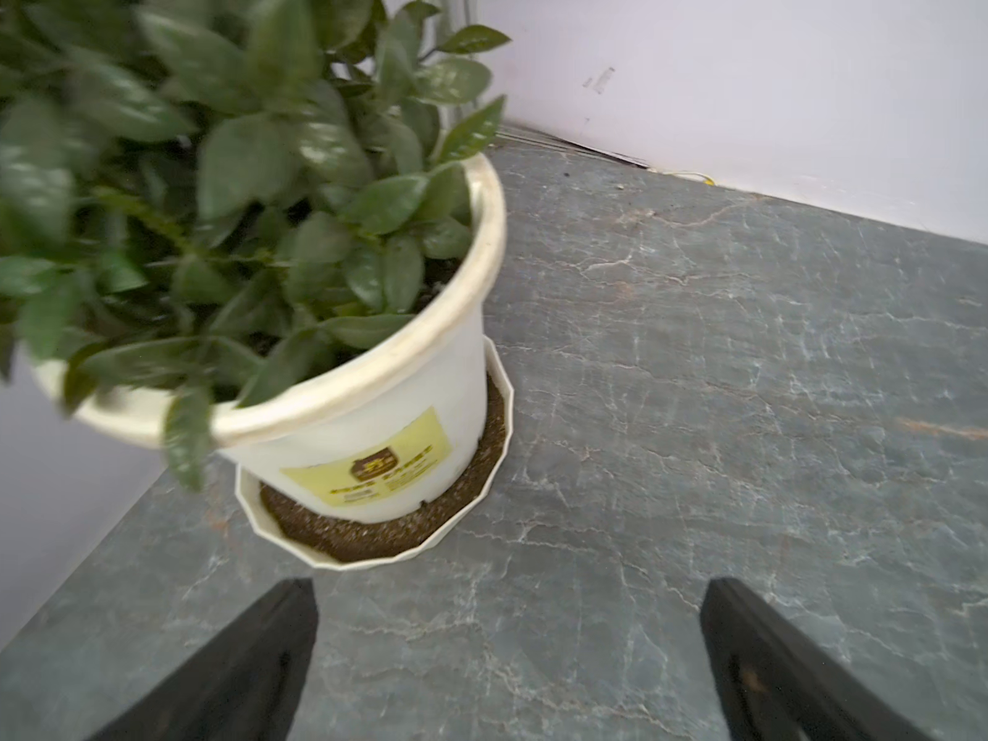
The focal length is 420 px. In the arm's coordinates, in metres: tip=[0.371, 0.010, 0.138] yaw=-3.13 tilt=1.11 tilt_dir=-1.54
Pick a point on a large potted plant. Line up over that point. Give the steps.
Large potted plant: at (213, 186)
Where the gripper would land: (506, 651)
Error right in the image ≈ -0.058 m
Error up in the image ≈ 0.063 m
Image right, in the arm's axes = (cos(yaw), sin(yaw)) = (cos(-3.13), sin(-3.13)) = (-1.000, -0.012)
Image up, in the arm's axes = (-sin(yaw), cos(yaw)) = (0.012, -1.000)
Move = error right × image right + error up × image up = -0.058 × (-1.000, -0.012) + 0.063 × (0.012, -1.000) = (0.059, -0.062) m
New position = tip + move = (0.371, 0.010) + (0.059, -0.062) = (0.430, -0.052) m
Distance to move = √(0.059² + (-0.062)²) = 0.086 m
Lined up before the move (within 0.02 m)? 0.086 ≥ 0.02, so no
